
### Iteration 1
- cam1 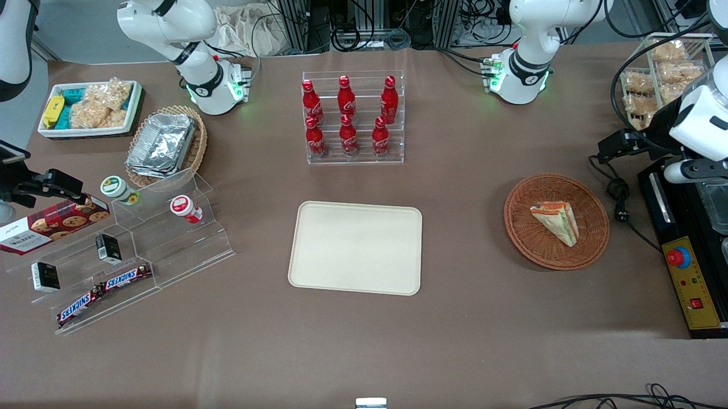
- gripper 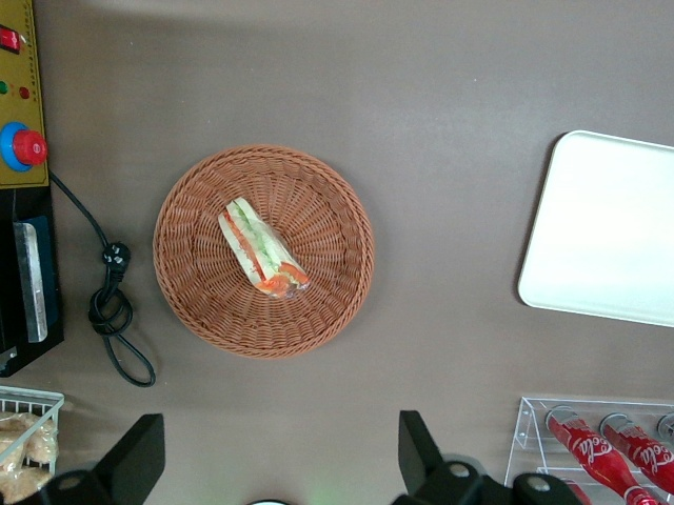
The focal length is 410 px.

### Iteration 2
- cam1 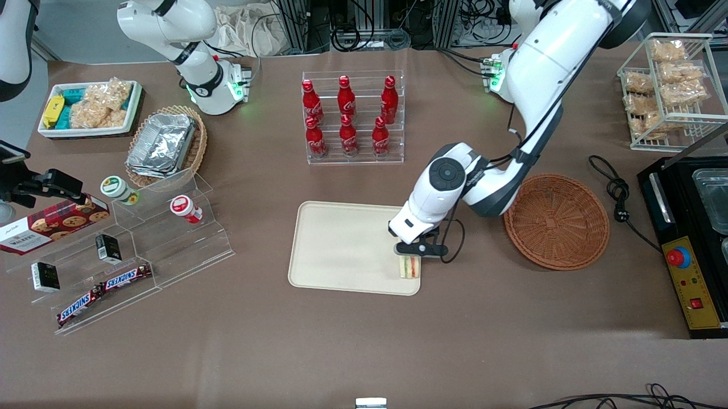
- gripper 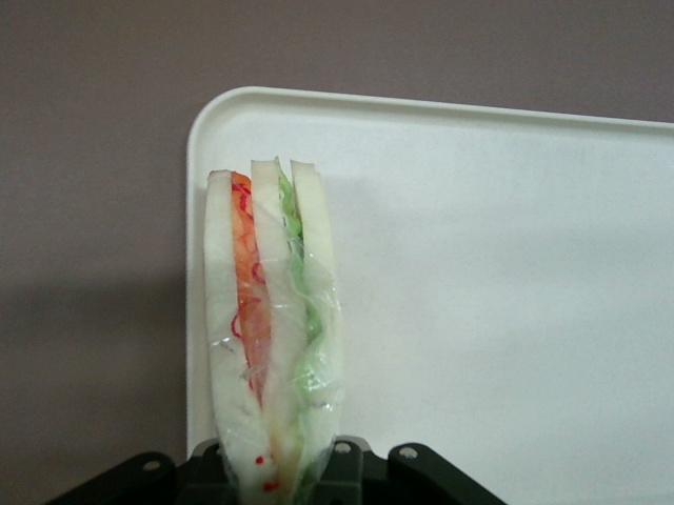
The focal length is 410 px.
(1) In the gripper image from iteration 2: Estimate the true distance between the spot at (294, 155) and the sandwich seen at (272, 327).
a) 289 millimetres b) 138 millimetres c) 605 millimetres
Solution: b
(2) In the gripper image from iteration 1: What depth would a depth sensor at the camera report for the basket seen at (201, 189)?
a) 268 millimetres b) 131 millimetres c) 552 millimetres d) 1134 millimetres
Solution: c
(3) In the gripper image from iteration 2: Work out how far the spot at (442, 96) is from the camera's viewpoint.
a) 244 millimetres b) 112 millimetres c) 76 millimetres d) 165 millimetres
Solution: a
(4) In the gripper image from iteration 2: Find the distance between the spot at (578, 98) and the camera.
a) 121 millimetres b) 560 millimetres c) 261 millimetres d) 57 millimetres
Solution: c
